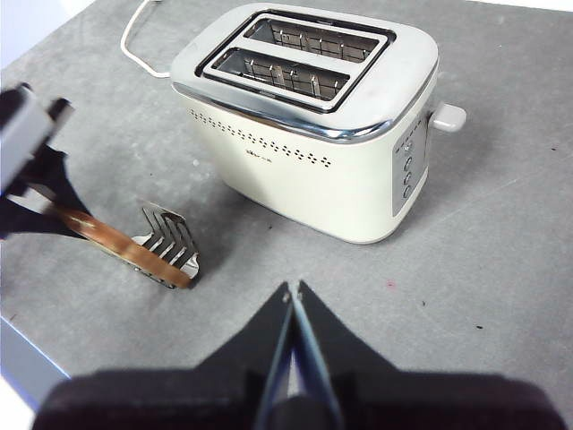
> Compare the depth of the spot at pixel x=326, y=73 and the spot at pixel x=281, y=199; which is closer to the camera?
The spot at pixel x=326, y=73 is nearer.
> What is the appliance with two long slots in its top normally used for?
It is used for toasting slices of bread.
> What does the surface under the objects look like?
It is a flat, grey surface with a few small specks and marks.
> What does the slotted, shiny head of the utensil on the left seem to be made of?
Metal
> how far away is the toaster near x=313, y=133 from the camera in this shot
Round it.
33 cm.
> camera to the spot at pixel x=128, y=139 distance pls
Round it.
Roughly 66 cm from the viewpoint.
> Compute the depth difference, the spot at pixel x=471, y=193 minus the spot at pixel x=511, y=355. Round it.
Roughly 11 cm.
